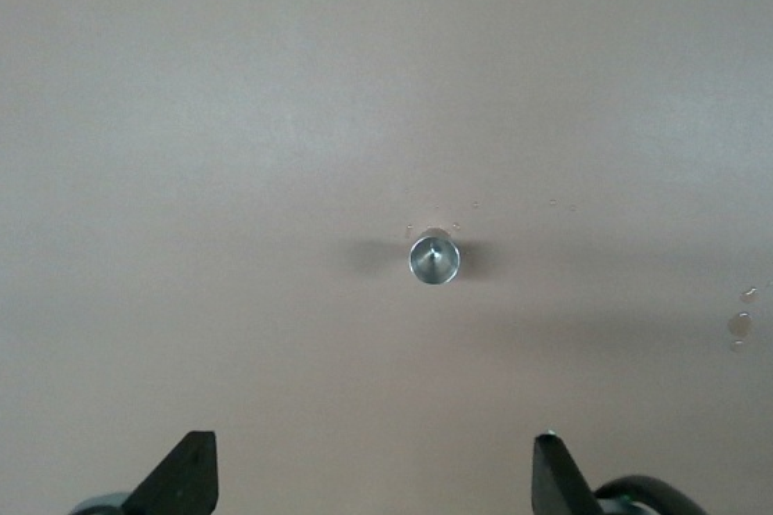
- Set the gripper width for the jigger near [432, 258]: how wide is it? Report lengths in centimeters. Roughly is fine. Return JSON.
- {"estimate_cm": 6}
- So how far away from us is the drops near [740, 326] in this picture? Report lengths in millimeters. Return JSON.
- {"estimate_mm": 628}
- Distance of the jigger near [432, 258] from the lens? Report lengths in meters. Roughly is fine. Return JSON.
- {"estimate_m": 0.62}
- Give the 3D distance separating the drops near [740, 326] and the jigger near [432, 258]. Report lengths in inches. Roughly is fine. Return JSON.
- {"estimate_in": 15}
